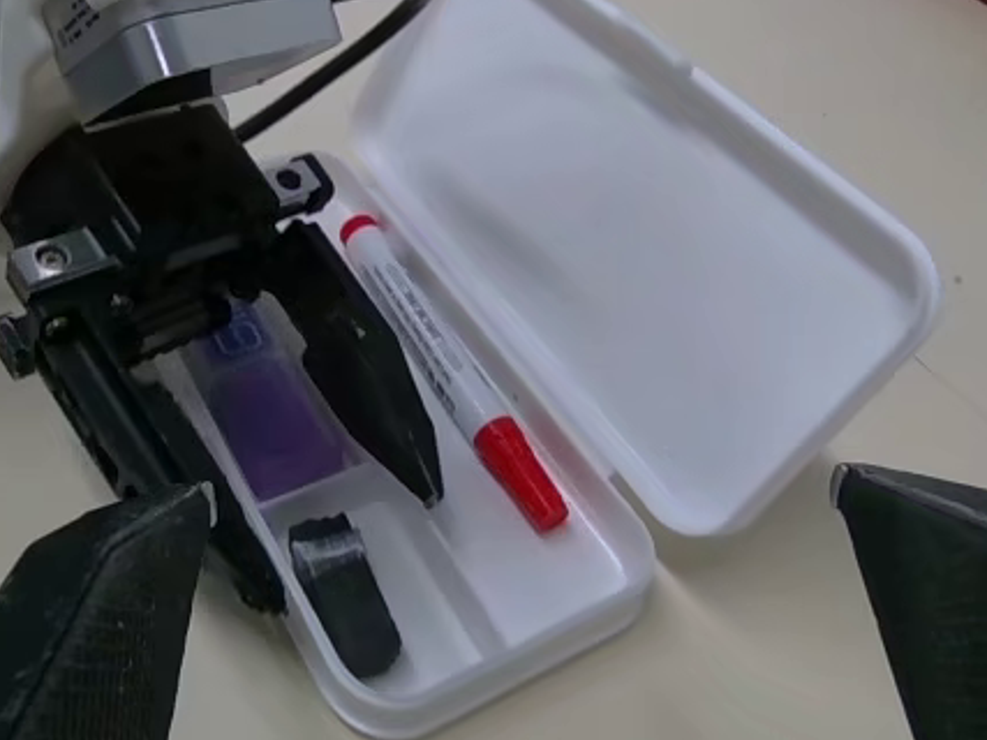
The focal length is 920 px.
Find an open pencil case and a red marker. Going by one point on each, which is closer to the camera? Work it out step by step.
Open pencil case: pixel (683, 269), depth ≈ 22.7 cm
Red marker: pixel (435, 366), depth ≈ 26.8 cm
Compare the depths: 22.7 < 26.8
Answer: open pencil case
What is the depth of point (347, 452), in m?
0.246
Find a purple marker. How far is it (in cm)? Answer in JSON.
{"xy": [266, 415], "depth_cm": 24.9}
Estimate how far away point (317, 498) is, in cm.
23.5
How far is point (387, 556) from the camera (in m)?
0.228
